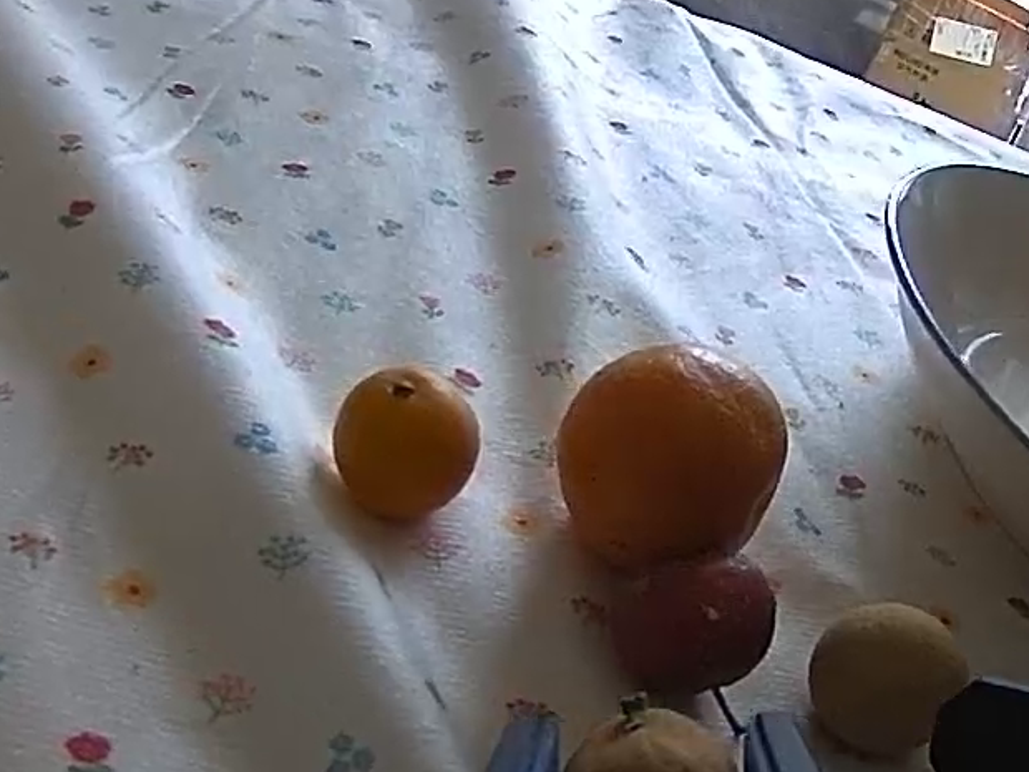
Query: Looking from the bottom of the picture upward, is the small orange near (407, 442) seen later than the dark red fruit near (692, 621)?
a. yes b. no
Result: a. yes
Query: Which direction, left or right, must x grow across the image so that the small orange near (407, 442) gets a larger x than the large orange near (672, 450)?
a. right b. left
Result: b. left
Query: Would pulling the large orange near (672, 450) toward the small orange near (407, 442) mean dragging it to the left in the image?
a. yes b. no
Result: a. yes
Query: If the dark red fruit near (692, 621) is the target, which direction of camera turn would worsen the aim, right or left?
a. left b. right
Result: a. left
